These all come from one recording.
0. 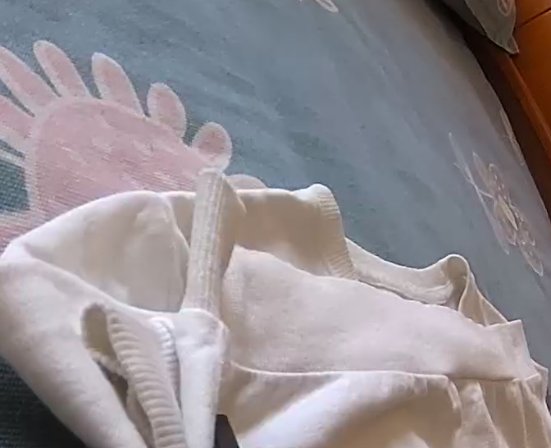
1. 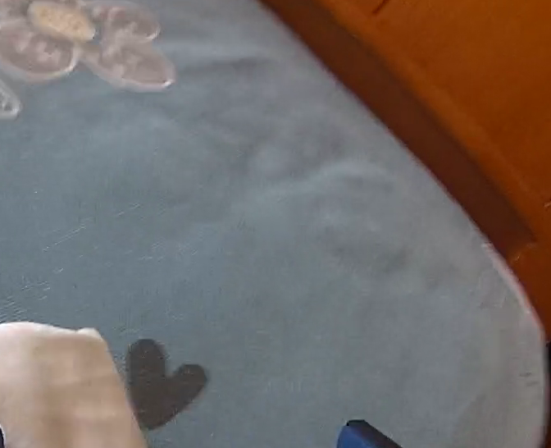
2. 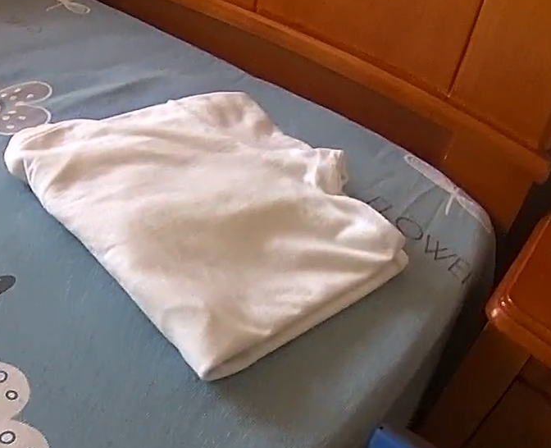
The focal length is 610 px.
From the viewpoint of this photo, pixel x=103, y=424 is 0.312 meters away.
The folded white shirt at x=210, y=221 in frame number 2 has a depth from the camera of 0.422 meters.
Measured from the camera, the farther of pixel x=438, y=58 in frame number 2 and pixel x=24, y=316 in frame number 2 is pixel x=438, y=58 in frame number 2.
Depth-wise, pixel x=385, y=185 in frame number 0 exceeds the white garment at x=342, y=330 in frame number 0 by 0.166 meters.
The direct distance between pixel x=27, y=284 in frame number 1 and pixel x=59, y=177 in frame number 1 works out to 0.066 meters.
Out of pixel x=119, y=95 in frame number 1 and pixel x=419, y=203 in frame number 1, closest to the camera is pixel x=119, y=95 in frame number 1.
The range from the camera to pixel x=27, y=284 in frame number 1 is 0.217 meters.
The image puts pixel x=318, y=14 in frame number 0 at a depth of 0.435 meters.
